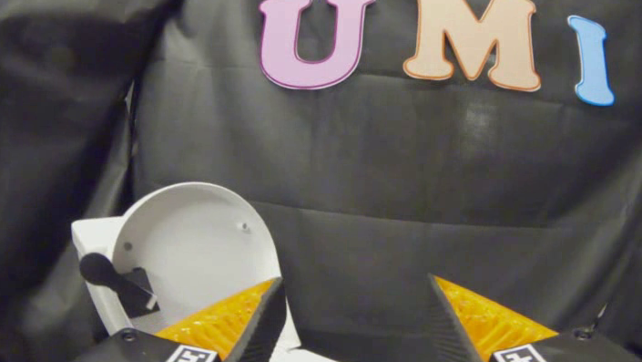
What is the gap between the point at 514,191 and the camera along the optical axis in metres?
0.60

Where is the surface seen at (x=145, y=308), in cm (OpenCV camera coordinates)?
(-24.1, 19.3, 31.0)

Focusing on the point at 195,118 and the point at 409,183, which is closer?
the point at 409,183

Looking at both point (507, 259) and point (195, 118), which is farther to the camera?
point (195, 118)

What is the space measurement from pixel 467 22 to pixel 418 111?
277 millimetres

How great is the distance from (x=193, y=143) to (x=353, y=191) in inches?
17.54

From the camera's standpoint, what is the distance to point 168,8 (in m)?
0.67

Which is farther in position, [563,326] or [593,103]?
[563,326]

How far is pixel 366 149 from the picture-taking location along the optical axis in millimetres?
663

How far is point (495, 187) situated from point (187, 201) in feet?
2.08

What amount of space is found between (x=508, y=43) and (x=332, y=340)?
38.80 inches

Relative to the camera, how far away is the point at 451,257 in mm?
651

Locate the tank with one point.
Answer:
(89,243)

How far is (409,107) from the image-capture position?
619 millimetres

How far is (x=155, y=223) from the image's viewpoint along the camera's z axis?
0.36m

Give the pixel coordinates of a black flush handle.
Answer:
(107, 275)

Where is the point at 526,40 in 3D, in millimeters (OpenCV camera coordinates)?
(472, -381, 503)

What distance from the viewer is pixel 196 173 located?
0.75 metres

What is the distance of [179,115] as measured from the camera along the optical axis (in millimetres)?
742
